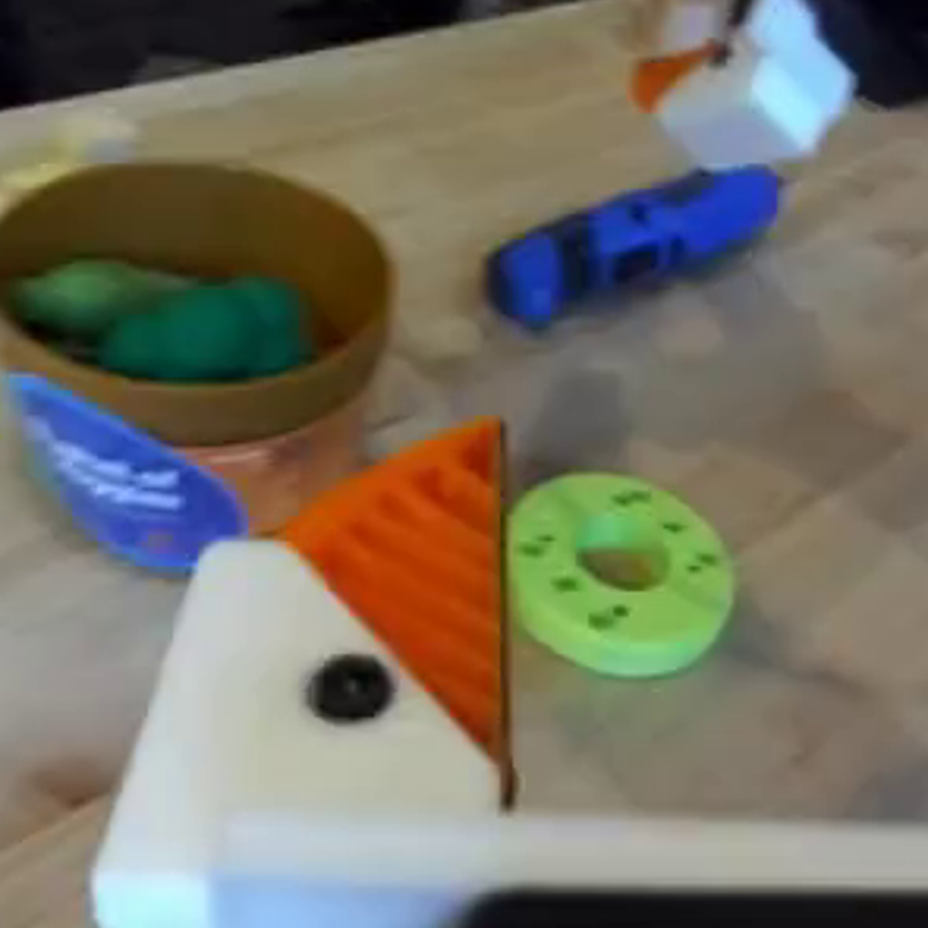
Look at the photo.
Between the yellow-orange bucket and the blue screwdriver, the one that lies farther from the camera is the blue screwdriver.
